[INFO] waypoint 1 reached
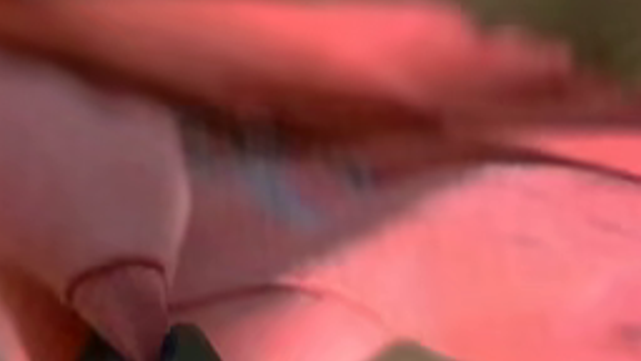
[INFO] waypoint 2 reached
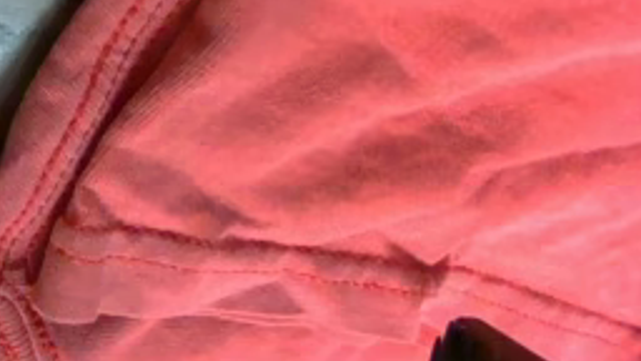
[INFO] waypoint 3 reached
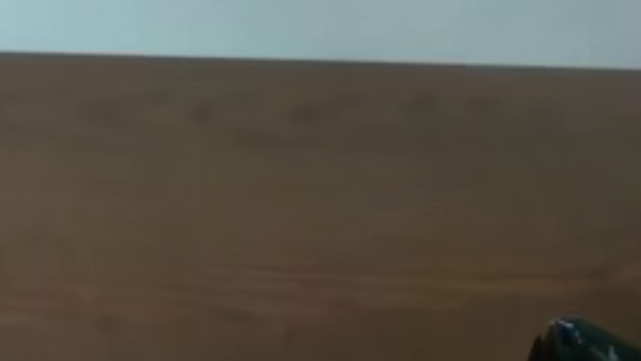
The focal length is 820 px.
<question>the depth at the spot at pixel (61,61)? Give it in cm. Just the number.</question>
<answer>76.4</answer>
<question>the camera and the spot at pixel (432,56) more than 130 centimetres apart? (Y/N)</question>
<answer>N</answer>
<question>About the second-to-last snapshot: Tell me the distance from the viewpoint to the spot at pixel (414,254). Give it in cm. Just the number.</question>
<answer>19.0</answer>
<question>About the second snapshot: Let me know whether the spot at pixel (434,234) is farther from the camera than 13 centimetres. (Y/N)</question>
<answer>Y</answer>
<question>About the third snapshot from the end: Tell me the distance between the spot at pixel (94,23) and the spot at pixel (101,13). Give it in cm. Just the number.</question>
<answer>0.9</answer>
